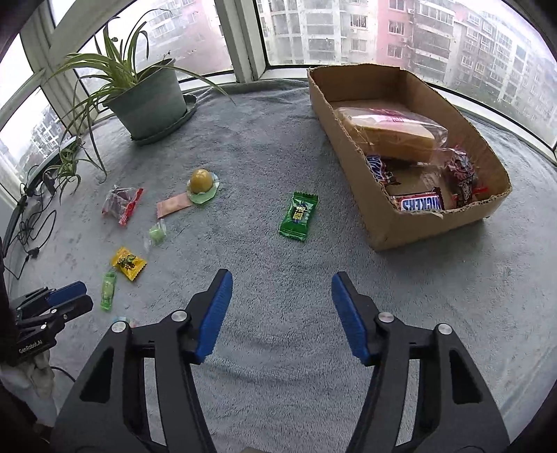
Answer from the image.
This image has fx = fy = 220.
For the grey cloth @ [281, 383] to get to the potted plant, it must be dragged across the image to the left.
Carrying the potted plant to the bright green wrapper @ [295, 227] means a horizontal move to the right in the frame.
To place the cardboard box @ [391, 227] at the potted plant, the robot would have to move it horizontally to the left in the image.
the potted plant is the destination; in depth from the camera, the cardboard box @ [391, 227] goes farther
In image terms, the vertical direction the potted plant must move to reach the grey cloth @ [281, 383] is down.
